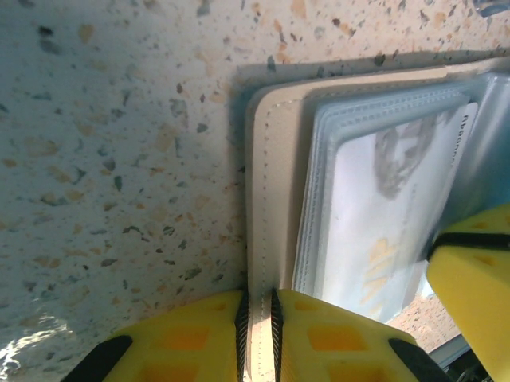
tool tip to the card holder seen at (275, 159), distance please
Roughly 4.8 cm
